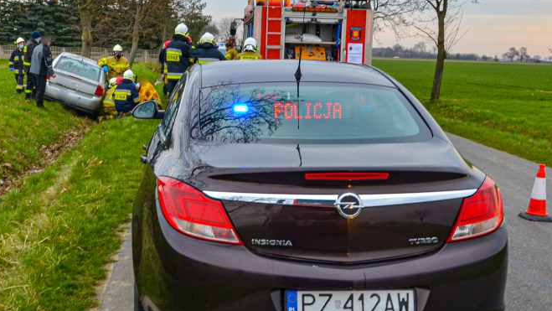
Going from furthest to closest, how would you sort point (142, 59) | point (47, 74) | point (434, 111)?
point (142, 59) → point (434, 111) → point (47, 74)

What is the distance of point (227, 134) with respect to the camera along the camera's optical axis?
3.29m

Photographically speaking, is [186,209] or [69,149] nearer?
[186,209]

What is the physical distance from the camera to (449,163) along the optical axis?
307 centimetres

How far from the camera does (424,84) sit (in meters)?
47.9

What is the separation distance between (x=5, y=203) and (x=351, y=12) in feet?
32.3

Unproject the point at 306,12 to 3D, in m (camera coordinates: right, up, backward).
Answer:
(0.70, 3.32, -15.47)

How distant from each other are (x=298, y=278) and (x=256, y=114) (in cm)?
105

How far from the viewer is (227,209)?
9.12 feet

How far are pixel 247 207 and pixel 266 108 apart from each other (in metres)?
0.91

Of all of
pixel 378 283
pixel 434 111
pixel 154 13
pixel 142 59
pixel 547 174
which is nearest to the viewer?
pixel 378 283

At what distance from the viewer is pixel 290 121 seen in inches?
136

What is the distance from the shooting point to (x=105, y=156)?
1014 centimetres

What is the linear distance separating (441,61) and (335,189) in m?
22.7

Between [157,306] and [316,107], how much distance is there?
136 centimetres

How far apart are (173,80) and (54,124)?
11.9 feet

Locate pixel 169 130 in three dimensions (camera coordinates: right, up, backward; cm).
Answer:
(-62, 15, -381)

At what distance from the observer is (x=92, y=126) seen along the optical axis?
1603 centimetres

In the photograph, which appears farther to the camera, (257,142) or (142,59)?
(142,59)

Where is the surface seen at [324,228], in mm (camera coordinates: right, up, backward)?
(203, -305, -2757)

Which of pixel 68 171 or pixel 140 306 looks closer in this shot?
pixel 140 306

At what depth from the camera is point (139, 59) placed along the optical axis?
71654 millimetres

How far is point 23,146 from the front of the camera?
12067 millimetres
